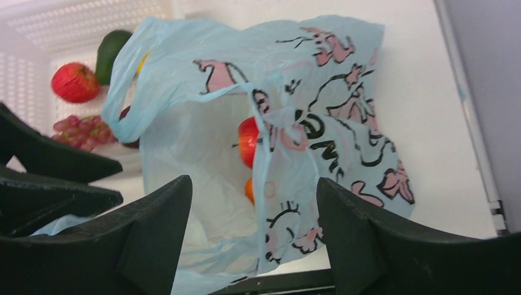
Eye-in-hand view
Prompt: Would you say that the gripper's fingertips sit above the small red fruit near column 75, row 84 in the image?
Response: No.

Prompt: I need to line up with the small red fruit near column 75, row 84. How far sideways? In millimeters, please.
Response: Roughly 289 millimeters to the left for the small red fruit near column 75, row 84.

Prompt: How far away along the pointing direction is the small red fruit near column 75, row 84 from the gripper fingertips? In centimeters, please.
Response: About 26.6 centimeters along the axis.

